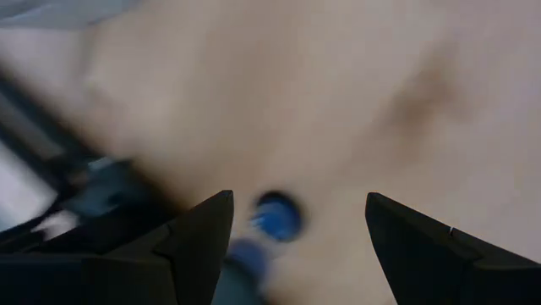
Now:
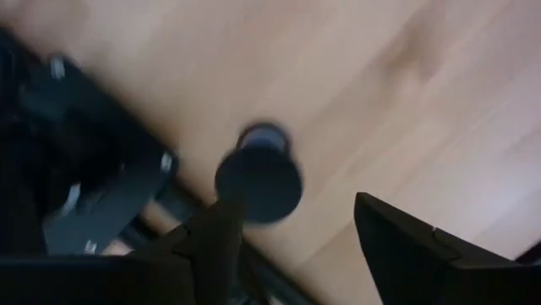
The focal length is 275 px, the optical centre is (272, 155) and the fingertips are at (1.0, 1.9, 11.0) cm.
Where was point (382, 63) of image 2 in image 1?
[399, 106]
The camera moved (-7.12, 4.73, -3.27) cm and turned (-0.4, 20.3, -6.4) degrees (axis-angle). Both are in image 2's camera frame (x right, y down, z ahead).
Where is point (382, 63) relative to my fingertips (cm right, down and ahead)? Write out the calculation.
Same point in image 1: (399, 106)
Lens distortion: small
With the camera's turn undone = (399, 106) rotated by (0.4, -20.3, 6.4) degrees = (298, 117)
Parallax in x = 298 - 382 = -84 px
Pixels from centre = 298 - 272 = 26 px
Depth = (focal length · move right - pixels from centre · move ahead) / parallax = (275 · (-7.12) - 26 · (-3.27)) / (-84) = (-1958 - (-85.02)) / (-84) = -1872.98 / (-84) = 22.3 cm
Right of the camera = (x - centre x) · depth / focal length = (382 - 272) · 22.3 / 275 = 8.9 cm
Down from the camera = (y - centre y) · depth / focal length = (63 - 155) · 22.3 / 275 = -7.5 cm
From the fingertips = (right, down, depth) - fingertips = (8.9, -7.5, 22.3) - (1.0, 1.9, 11.0) = (7.9, -9.4, 11.3) cm
If I closed now, would that point be between the fingertips? no
